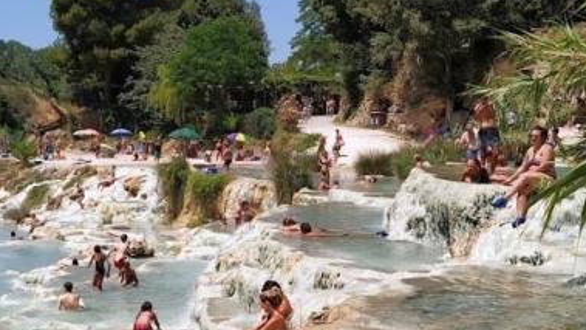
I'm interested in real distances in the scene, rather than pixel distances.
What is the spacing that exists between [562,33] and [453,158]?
18.1 meters

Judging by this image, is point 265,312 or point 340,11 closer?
point 265,312

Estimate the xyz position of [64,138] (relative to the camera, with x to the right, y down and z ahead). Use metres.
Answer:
(-11.97, -1.35, 50.26)

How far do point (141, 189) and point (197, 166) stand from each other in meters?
2.03

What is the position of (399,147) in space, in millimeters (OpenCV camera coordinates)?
(3596, -563, 32163)

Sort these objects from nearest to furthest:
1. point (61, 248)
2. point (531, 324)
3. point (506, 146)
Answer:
point (531, 324)
point (506, 146)
point (61, 248)

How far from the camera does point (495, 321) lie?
9.48 metres

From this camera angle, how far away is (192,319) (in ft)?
46.7

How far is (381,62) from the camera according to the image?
1600 inches

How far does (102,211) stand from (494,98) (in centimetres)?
2355

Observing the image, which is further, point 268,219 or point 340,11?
point 340,11

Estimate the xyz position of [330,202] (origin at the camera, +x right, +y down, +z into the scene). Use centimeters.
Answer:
(86, 86, 2205)

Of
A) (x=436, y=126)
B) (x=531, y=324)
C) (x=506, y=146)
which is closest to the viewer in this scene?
(x=531, y=324)

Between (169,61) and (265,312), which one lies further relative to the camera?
(169,61)

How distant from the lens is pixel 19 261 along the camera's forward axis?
25.4m

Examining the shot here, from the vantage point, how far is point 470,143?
16.4 metres

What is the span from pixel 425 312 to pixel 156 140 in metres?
37.6

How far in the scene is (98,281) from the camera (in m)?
19.0

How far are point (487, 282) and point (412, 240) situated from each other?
4879mm

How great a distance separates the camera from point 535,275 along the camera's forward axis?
1212cm

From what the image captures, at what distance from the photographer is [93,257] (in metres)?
20.6

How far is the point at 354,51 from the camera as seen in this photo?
146ft

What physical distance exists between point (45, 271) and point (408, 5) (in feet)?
62.4
